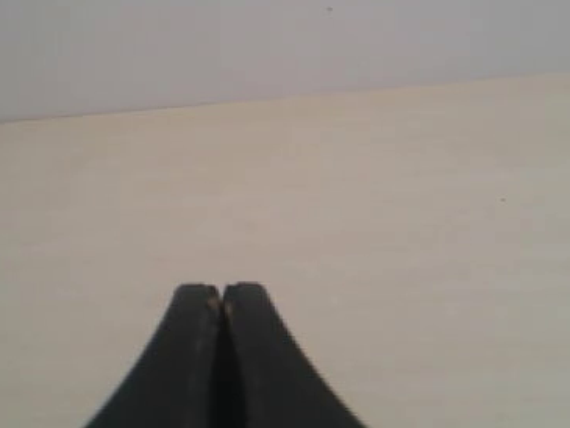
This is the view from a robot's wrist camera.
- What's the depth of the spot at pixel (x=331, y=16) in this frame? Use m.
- 0.64 m
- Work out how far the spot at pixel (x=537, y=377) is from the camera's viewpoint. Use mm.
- 414 mm
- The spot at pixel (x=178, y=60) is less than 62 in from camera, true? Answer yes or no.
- yes
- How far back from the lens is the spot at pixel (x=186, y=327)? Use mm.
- 101 mm
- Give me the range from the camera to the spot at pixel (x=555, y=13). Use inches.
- 26 in
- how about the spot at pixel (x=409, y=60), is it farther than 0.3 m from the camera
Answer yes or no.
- yes
